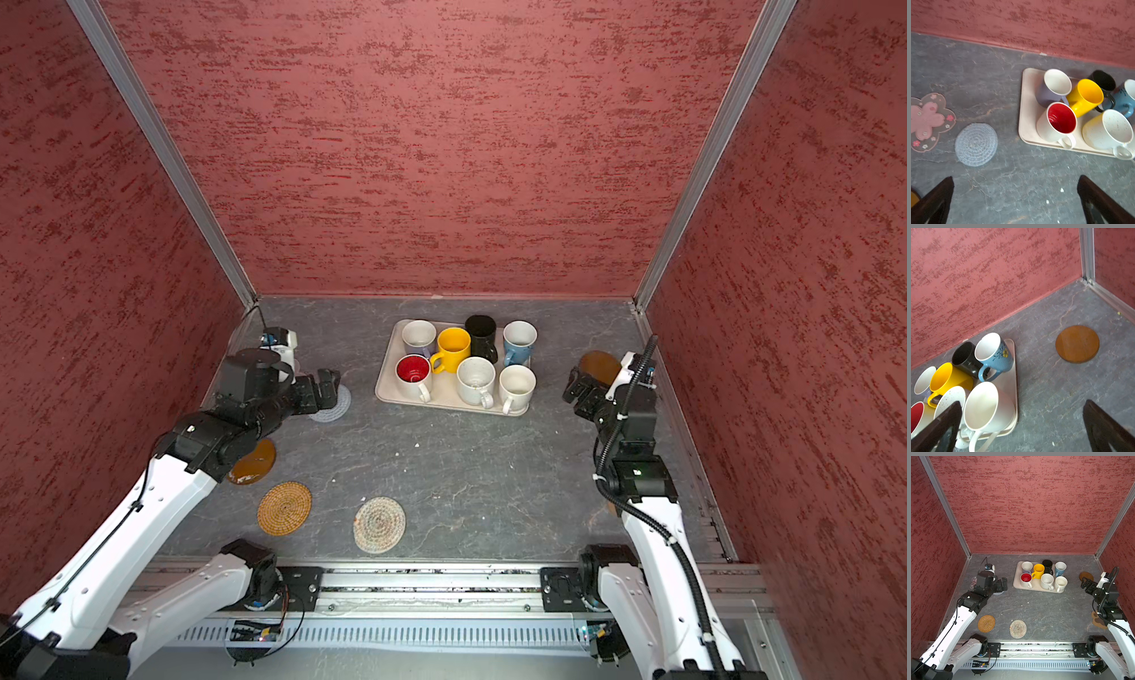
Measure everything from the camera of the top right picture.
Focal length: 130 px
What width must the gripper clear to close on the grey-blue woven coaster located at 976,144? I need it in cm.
About 10.8 centimetres.
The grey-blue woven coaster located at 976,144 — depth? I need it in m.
About 0.330 metres.
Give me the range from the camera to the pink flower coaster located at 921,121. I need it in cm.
About 32.9 centimetres.
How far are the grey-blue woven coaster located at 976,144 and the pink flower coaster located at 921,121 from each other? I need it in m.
About 0.156 metres.
